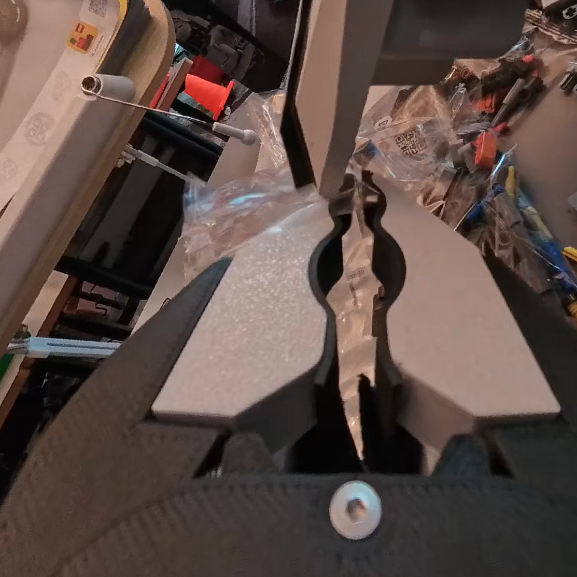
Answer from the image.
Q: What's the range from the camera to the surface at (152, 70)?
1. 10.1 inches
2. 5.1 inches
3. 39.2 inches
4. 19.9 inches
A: 1
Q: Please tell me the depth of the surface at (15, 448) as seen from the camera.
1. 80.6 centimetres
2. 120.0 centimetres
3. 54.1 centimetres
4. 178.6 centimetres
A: 4
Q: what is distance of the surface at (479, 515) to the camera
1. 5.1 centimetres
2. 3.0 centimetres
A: 1
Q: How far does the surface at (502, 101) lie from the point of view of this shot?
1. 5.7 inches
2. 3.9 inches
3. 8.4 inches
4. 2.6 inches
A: 3
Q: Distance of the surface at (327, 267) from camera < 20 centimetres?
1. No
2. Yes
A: 2
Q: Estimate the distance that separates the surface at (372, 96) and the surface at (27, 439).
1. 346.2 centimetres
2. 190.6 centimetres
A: 2
